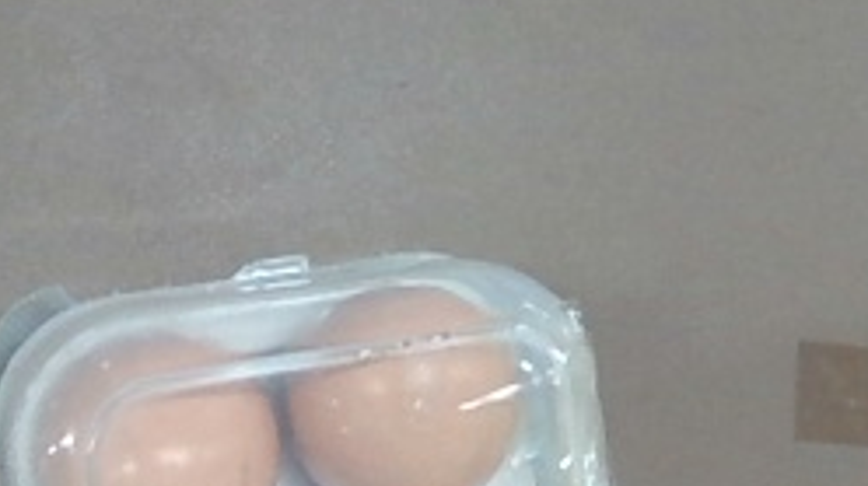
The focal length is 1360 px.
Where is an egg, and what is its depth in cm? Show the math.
Location: (407, 424)
Endpoints: (288, 402), (516, 402)
Span in the image = 516 − 288 = 228 px
Real span ≈ 3.8 cm
Distance = focal length × real span ÷ span in the image = 1360 × 3.8 ÷ 228 = 22.7 cm
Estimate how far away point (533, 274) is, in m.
0.300
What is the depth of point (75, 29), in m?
0.273
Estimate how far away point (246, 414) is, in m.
0.221
